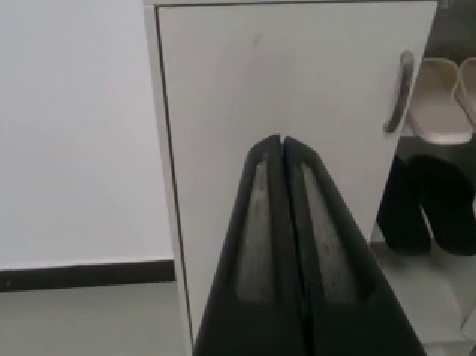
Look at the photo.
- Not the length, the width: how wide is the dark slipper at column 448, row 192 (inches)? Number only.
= 3.2
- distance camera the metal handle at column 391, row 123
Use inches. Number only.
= 18.4
